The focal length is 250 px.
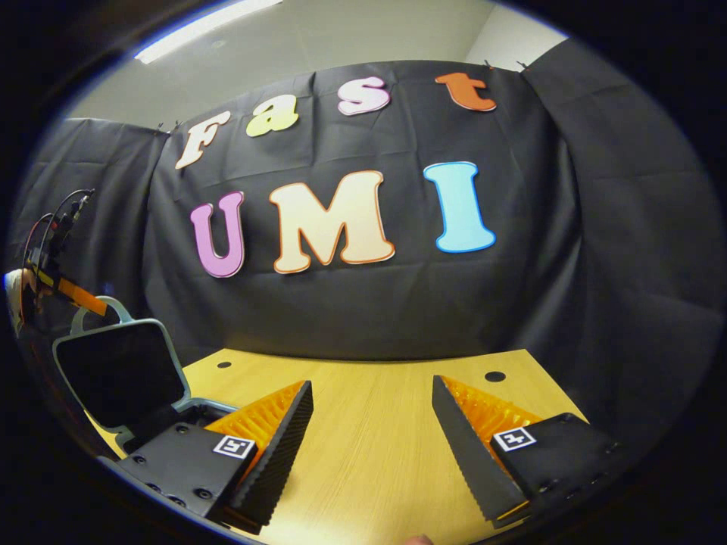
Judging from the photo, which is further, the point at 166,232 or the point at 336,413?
the point at 166,232

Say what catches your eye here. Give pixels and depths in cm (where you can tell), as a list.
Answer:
- desk (376, 424): 37.7 cm
- suitcase lid (115, 375)

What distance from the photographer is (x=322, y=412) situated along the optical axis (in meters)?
0.423

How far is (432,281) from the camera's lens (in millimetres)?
647

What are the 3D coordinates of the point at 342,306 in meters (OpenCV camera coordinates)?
(-0.060, 0.112, 0.684)

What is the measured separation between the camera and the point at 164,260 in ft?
2.450

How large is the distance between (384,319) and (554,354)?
65.4 cm

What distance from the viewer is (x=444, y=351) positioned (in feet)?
2.148

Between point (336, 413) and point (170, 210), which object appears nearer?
point (336, 413)

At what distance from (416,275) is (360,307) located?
0.619 feet

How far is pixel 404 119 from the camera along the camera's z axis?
63.5cm

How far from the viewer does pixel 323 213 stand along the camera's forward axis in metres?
0.674

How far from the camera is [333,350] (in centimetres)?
69.9

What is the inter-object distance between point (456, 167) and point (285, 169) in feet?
1.739

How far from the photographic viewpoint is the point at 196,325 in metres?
0.725

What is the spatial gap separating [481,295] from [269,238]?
654 millimetres

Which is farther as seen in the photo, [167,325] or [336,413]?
[167,325]

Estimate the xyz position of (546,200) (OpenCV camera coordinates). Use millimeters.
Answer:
(586, -271, 583)
